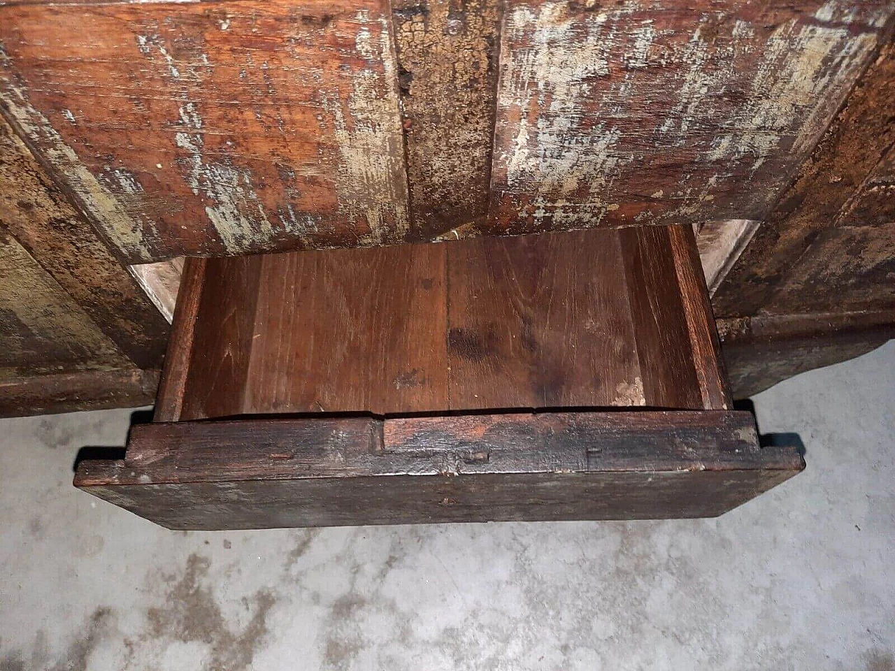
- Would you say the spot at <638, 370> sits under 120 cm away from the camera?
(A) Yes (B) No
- (A)
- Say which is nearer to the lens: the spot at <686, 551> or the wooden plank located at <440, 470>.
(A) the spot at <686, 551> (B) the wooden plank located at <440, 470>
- (B)
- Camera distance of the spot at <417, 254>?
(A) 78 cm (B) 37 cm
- (A)
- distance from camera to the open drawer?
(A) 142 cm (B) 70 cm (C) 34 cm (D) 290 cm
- (B)
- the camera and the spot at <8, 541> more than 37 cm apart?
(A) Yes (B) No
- (A)
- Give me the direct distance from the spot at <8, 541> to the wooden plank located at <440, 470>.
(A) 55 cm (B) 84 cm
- (A)
